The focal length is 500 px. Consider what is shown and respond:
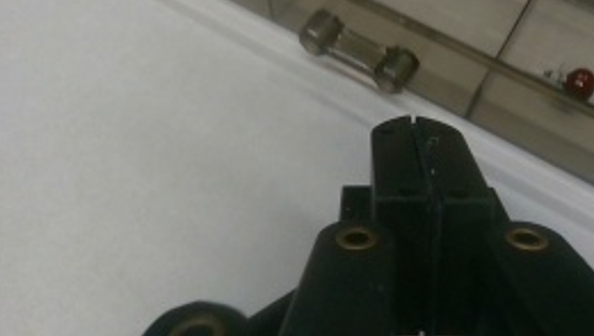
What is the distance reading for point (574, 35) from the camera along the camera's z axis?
0.157 meters

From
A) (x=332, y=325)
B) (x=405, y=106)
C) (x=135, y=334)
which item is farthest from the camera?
(x=405, y=106)

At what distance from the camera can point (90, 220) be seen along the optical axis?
0.142m

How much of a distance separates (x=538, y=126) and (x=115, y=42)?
0.438 ft

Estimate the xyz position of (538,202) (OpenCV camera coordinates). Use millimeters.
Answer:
(68, 10, 133)

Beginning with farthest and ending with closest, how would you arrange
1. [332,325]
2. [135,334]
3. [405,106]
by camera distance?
[405,106] > [135,334] > [332,325]

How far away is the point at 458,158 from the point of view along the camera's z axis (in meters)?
0.078

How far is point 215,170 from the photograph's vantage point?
14.5 centimetres

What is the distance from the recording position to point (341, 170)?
14.2cm

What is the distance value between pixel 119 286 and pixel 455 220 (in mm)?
95

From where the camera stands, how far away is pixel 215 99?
0.510 feet

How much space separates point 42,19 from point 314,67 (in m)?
0.092

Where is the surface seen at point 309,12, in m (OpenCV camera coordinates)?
(0.004, -0.047, 0.149)

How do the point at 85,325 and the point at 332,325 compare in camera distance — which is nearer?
the point at 332,325

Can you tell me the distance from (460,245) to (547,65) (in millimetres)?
111

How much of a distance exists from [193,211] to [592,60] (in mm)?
135

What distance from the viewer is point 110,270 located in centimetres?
13.5

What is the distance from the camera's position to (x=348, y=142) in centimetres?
14.6

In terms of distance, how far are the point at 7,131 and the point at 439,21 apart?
0.453 ft

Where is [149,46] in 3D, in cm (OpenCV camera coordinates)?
(-4.7, -3.9, 16.6)

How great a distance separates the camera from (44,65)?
165 mm

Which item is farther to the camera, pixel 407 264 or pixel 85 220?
pixel 85 220
